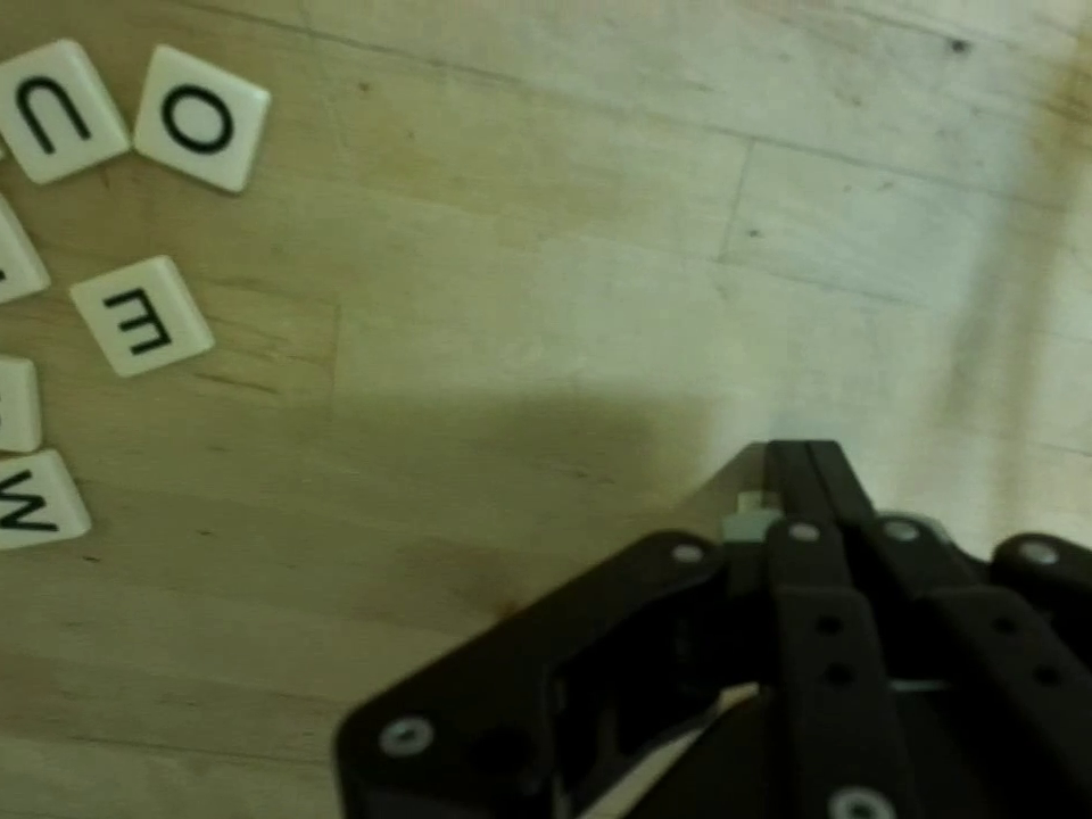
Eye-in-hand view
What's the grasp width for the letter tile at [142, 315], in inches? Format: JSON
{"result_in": 0.8}
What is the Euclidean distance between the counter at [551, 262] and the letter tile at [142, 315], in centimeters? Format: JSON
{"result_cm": 7.6}
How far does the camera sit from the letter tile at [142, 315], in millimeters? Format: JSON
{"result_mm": 154}
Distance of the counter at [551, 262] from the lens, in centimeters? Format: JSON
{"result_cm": 15.8}
